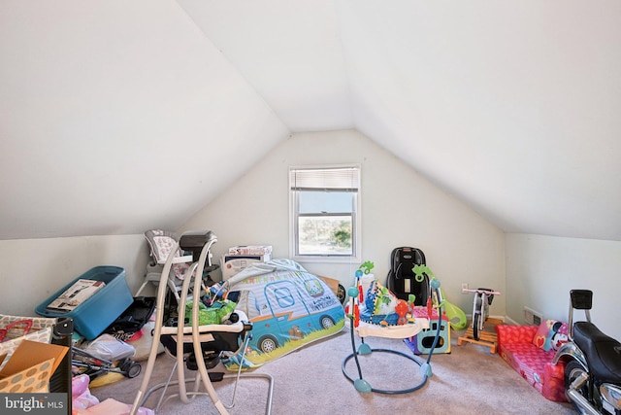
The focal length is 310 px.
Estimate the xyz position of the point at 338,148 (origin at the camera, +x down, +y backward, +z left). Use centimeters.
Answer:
(-79, -409, -37)

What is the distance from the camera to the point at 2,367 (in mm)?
843

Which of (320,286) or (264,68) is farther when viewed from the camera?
(320,286)

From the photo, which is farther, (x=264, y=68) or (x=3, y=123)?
(x=264, y=68)

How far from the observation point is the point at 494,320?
11.8 feet

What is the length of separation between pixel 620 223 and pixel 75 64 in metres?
3.01

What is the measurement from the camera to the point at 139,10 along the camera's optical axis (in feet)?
4.73

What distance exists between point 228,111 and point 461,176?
6.95 ft

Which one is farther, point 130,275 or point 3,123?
point 130,275

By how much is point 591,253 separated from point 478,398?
138 centimetres

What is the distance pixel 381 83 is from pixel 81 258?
308cm

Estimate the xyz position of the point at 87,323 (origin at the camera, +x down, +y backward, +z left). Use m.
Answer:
(0.90, -2.41, 1.74)

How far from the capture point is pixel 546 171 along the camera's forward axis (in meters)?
1.67

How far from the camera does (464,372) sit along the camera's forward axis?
2.48m

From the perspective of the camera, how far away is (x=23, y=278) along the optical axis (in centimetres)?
240

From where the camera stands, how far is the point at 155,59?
1.71 m

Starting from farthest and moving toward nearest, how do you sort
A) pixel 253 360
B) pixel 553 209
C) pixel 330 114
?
pixel 330 114, pixel 253 360, pixel 553 209

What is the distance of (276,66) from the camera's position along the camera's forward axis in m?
2.32

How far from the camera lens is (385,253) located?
12.8ft

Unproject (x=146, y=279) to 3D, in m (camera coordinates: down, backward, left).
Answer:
(0.82, -3.51, 1.87)

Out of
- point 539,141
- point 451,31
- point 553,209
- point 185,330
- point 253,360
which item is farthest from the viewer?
point 253,360

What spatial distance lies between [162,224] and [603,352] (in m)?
4.12

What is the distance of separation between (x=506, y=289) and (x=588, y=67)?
3.35 meters
